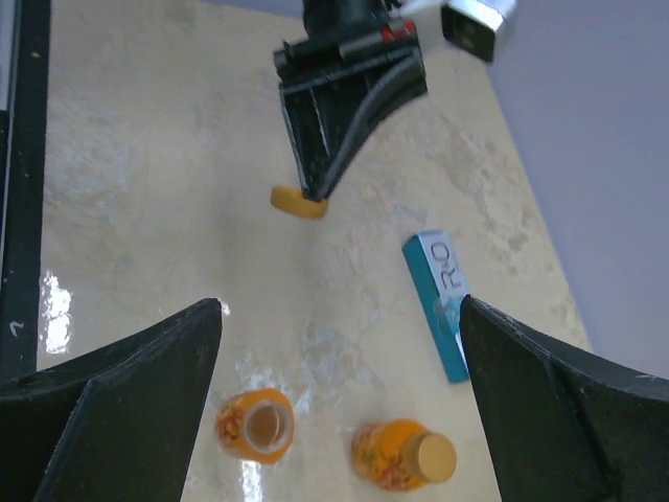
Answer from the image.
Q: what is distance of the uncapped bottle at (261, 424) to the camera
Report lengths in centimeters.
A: Approx. 31.5cm.
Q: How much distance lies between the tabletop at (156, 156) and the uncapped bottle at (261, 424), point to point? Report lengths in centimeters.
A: Approx. 33.2cm.
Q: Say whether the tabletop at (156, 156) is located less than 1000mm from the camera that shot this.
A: Yes.
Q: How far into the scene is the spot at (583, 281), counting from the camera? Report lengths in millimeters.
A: Approx. 636mm.
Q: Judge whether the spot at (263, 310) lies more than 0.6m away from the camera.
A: No.
